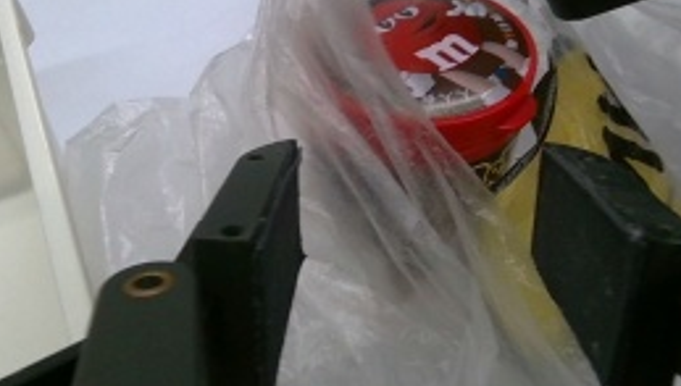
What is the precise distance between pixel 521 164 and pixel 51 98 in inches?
8.20

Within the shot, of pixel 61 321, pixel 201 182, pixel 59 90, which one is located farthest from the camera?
pixel 59 90

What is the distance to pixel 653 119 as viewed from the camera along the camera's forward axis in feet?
0.723

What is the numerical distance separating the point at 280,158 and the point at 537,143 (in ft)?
0.261

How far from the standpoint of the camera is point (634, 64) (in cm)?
23.5

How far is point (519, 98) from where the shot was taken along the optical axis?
0.142 m

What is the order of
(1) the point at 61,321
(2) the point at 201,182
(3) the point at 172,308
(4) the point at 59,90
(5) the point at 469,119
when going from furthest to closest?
(4) the point at 59,90 > (2) the point at 201,182 > (1) the point at 61,321 > (5) the point at 469,119 > (3) the point at 172,308

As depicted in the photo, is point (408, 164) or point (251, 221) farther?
point (408, 164)

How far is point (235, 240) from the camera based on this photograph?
0.245ft

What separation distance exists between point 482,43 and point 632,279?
0.094 meters

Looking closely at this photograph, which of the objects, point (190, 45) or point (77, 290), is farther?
point (190, 45)

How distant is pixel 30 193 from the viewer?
0.714 ft

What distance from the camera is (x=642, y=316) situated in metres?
0.071

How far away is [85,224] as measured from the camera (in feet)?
0.668

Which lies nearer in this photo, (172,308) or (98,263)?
(172,308)

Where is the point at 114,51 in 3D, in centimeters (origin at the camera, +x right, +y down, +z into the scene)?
(-10.8, -6.8, 27.6)

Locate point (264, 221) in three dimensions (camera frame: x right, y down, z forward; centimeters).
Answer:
(-1.0, 0.4, 8.0)

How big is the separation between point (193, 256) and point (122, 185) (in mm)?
152

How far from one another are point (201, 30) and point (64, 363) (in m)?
0.238

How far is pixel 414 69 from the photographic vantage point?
0.143 meters

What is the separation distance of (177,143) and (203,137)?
0.036ft

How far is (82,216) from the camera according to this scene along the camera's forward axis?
20.6 cm

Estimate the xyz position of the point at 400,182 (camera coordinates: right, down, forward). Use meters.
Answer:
(0.015, -0.003, 0.144)
